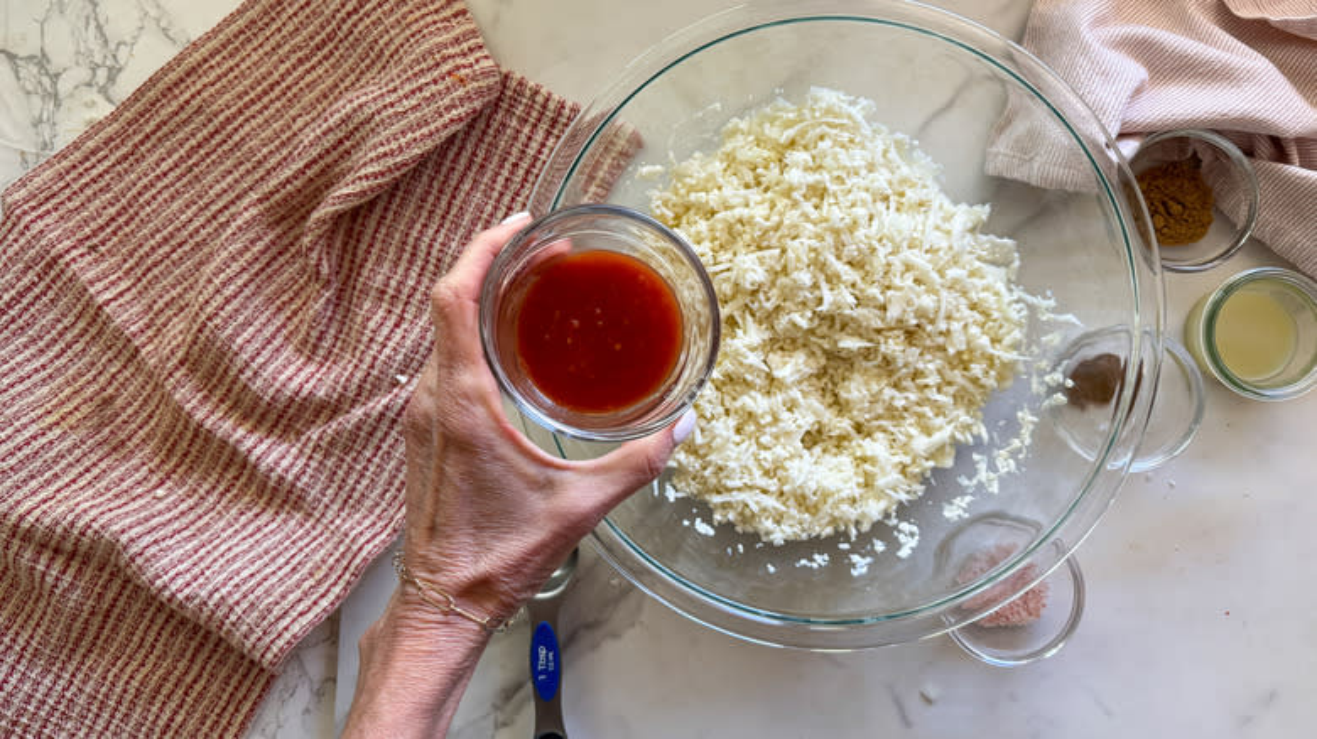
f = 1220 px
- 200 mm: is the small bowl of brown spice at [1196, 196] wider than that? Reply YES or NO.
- NO
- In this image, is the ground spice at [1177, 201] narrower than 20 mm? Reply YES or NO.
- NO
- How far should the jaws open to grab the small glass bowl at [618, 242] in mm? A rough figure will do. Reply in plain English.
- That'd be about 95 mm.
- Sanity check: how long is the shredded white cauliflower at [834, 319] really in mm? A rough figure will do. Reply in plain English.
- 191 mm.
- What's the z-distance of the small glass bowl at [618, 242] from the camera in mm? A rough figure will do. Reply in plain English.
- Maybe 509 mm.
